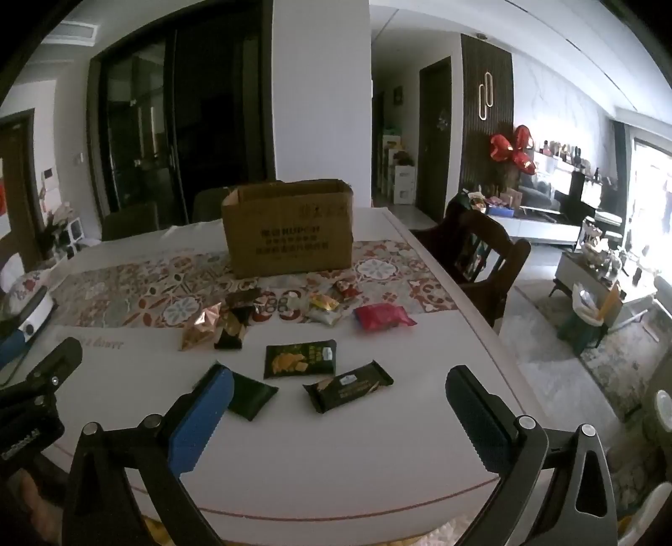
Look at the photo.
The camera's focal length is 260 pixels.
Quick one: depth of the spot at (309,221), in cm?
The spot at (309,221) sits about 43.3 cm away.
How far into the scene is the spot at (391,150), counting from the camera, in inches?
Depth: 137.9 in.
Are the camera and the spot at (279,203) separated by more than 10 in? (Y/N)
Y
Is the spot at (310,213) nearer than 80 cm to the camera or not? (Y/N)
Y
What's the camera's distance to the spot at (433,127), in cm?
It's about 267.4 cm away.
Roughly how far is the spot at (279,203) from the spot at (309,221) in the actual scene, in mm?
Somewhere around 61 mm.
